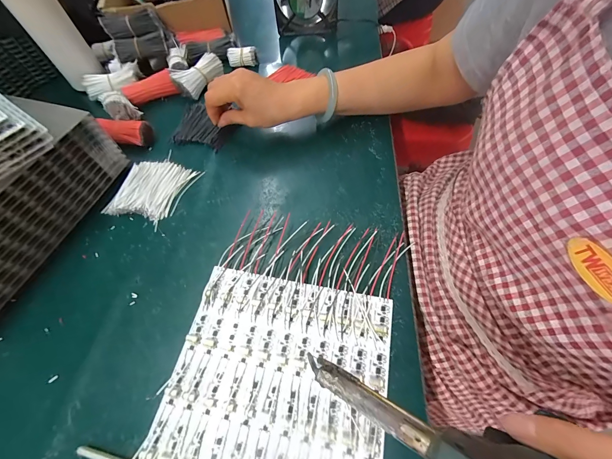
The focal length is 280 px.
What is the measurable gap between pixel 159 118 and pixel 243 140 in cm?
15.4

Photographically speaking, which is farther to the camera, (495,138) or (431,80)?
(431,80)

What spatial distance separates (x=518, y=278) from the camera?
225 mm

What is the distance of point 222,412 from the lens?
0.241 meters

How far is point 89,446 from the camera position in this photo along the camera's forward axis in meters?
0.235

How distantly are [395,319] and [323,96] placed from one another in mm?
296

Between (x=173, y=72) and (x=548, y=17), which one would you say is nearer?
(x=548, y=17)

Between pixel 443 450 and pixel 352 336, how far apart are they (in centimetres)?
13.1

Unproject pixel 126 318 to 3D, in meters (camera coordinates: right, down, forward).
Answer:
(-0.190, 0.095, 0.292)

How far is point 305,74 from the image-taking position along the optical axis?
0.481m

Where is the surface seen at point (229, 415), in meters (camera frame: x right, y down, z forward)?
(-0.067, 0.163, 0.241)

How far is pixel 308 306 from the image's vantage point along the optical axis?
284 mm

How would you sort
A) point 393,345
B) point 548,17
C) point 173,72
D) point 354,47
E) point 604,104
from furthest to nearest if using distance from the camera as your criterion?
point 354,47 → point 173,72 → point 393,345 → point 548,17 → point 604,104

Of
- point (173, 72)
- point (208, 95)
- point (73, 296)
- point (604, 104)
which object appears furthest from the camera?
point (173, 72)

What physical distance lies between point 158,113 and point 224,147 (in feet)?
0.496

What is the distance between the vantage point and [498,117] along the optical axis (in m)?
0.215

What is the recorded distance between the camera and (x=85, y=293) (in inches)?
12.12

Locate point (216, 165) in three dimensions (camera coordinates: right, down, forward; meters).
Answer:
(-0.129, -0.093, 0.400)

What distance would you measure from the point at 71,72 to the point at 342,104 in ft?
1.528

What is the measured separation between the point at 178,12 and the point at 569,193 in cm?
63.8

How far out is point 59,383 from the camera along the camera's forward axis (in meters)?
0.263

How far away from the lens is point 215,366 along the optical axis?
262 millimetres

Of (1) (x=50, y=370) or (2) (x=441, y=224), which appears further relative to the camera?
(2) (x=441, y=224)
